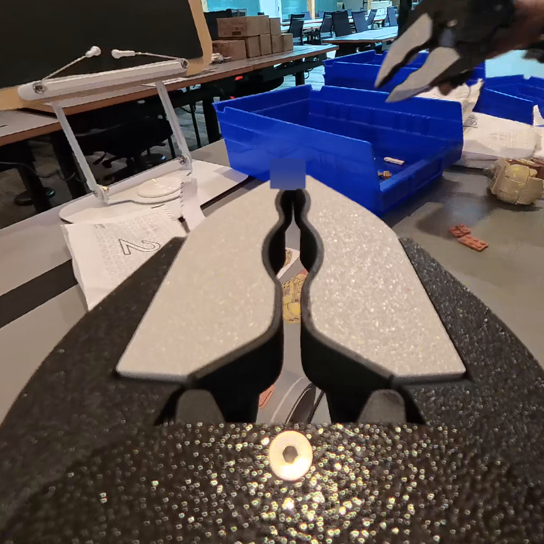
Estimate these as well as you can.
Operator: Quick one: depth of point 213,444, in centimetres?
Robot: 5.6 cm.
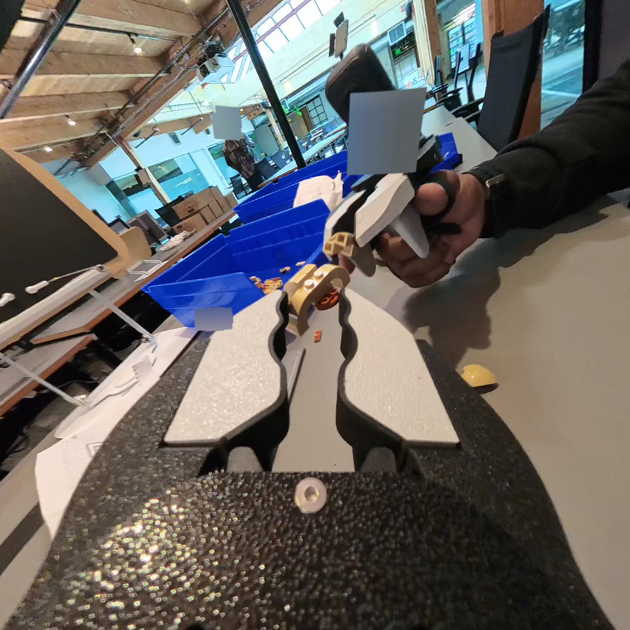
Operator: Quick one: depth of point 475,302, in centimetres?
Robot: 25.4 cm.
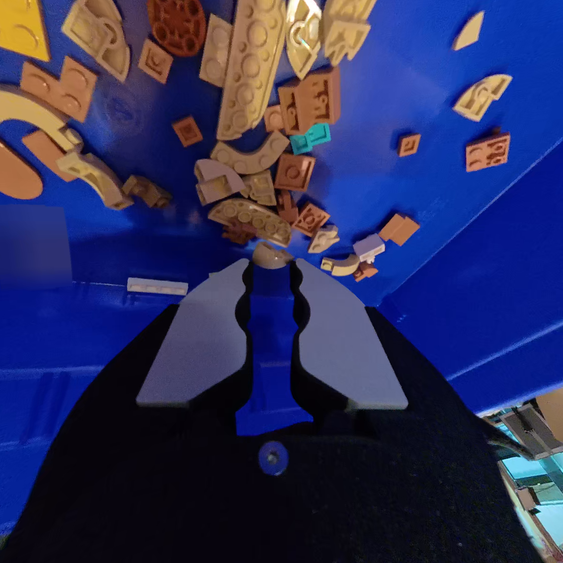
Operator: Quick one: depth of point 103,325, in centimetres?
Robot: 12.9 cm.
